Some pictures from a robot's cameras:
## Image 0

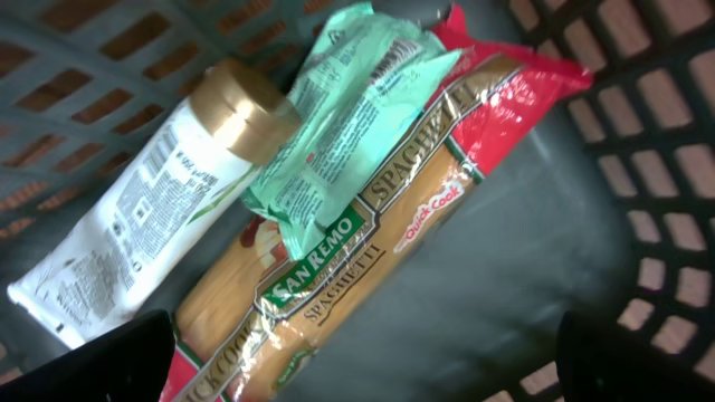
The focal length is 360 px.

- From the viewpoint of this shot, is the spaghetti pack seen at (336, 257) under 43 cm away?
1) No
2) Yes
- 2
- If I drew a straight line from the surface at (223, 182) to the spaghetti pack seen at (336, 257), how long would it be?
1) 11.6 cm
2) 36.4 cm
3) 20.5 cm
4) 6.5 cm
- 4
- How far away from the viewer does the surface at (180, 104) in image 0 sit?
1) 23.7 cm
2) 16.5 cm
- 2
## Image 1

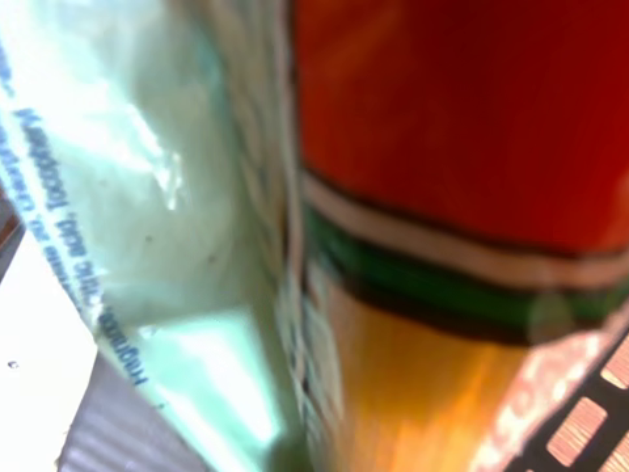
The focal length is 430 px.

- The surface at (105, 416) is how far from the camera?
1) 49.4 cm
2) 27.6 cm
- 2
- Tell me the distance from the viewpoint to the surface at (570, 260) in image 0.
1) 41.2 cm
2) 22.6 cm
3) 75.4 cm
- 2
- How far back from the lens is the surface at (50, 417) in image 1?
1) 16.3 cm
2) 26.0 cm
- 2
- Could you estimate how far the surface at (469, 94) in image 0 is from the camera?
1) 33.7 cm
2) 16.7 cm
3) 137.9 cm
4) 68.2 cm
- 2
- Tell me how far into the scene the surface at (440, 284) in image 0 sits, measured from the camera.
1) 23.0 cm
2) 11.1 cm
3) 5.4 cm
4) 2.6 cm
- 1
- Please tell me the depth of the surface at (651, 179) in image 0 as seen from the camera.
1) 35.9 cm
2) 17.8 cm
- 2
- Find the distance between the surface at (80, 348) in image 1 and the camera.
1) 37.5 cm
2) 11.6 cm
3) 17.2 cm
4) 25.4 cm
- 4
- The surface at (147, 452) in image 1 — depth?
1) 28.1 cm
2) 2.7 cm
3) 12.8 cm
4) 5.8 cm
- 1
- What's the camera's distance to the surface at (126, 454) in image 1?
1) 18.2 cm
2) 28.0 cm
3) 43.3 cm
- 2
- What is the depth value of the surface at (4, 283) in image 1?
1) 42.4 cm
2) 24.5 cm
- 2
